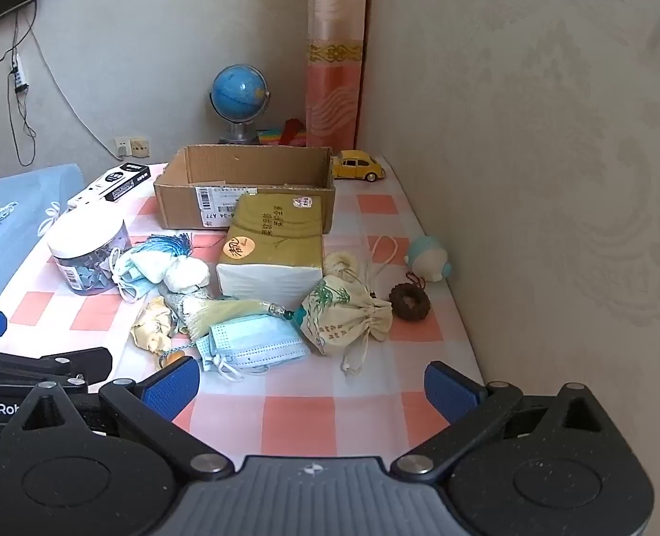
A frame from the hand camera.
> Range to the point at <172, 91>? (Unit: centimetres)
117.7 centimetres.
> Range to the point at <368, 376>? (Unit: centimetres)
28.7 centimetres.
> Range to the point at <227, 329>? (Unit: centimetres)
27.2 centimetres.
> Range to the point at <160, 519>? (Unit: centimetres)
3.8 centimetres.
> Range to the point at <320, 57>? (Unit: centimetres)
81.3 centimetres.
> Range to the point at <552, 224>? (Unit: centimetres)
21.8 centimetres.
